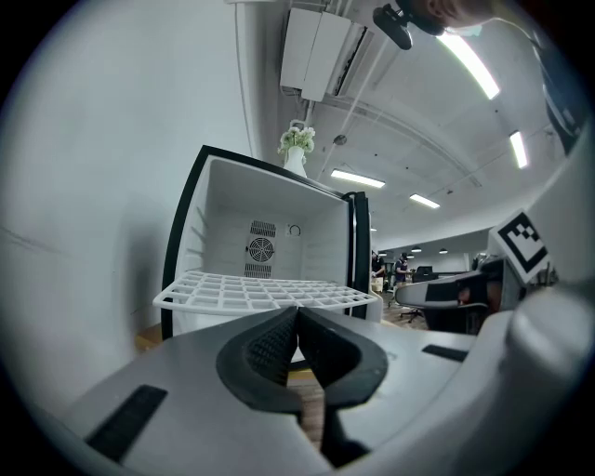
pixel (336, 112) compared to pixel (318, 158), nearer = pixel (336, 112)
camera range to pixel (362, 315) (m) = 0.3
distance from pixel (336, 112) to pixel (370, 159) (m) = 1.5
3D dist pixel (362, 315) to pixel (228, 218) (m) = 0.5
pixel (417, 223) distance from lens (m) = 4.2
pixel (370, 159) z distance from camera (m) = 3.0
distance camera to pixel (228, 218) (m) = 0.4
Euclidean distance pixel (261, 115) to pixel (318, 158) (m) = 2.1
